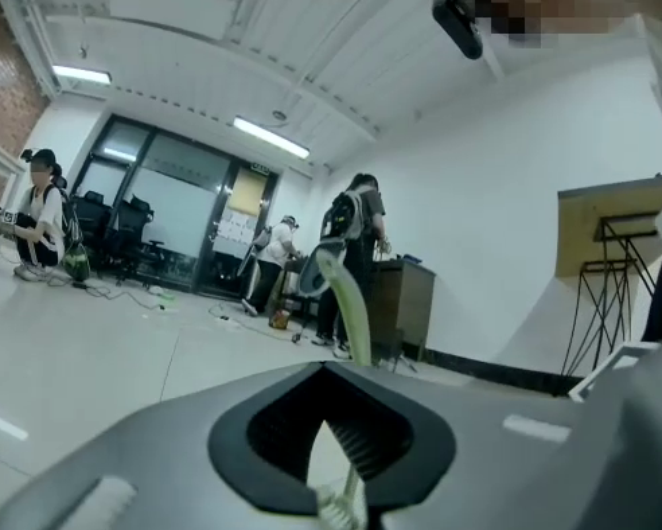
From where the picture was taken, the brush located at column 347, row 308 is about 0.18 m away.
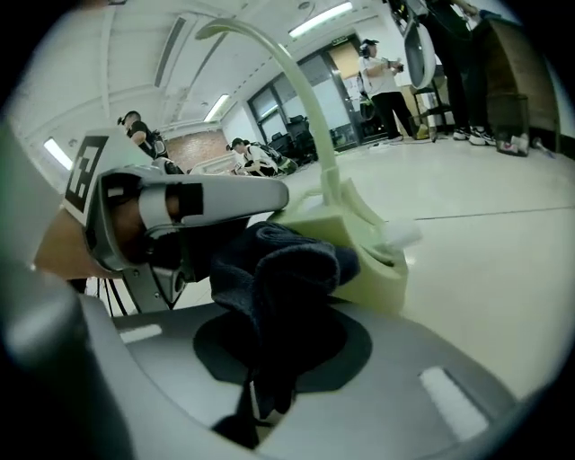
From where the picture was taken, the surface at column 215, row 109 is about 2.67 m away.
